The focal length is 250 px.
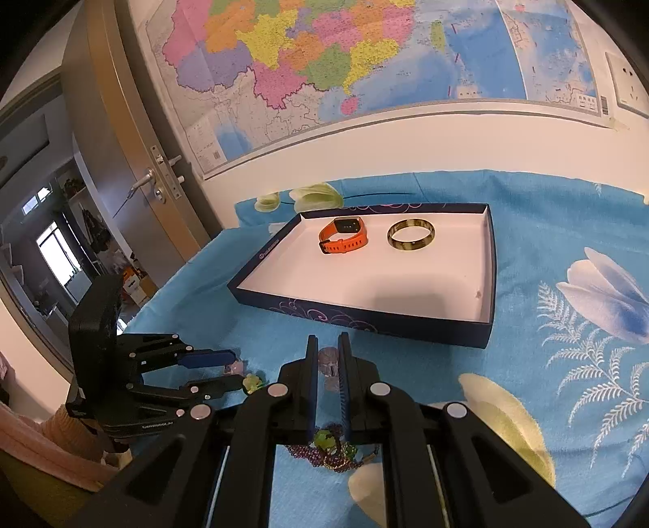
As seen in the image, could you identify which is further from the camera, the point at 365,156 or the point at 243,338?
the point at 365,156

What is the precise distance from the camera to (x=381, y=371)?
183mm

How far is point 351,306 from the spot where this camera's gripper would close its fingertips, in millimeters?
122

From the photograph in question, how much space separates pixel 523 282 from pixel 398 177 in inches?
10.16

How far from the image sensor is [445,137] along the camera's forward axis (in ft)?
0.960

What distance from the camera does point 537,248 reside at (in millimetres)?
204

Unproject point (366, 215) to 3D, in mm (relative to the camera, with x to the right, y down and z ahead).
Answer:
(59, -95, 349)

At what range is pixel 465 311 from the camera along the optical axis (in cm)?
19.2

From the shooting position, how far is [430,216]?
29.7 centimetres

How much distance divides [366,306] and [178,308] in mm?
318

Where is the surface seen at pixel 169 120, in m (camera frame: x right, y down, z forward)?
(-0.468, -0.482, 0.520)

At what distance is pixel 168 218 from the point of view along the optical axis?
0.603 metres

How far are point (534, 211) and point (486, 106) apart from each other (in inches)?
6.40

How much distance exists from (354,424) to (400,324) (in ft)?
0.438

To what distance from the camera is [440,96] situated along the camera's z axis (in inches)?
9.90

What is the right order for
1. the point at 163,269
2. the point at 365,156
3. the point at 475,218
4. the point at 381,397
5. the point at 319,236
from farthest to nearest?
the point at 163,269 → the point at 365,156 → the point at 319,236 → the point at 475,218 → the point at 381,397

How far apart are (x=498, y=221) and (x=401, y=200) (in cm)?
16.0

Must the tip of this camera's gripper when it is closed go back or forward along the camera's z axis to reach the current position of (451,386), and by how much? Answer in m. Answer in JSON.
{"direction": "forward", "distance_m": 0.021}

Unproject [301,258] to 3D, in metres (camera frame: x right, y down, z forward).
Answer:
(-0.033, -0.031, 0.347)

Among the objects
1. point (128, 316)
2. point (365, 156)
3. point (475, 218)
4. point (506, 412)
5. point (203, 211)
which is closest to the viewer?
point (506, 412)

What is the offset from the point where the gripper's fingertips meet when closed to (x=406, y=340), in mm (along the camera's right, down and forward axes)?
(66, 13, 66)

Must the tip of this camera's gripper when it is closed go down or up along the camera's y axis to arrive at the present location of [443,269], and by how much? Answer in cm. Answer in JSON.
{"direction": "up", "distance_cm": 4.9}

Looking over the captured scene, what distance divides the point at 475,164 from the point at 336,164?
0.245m

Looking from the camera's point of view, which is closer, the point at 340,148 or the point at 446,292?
the point at 446,292

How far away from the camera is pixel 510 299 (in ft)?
0.589

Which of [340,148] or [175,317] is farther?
[340,148]

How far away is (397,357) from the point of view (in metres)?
0.187
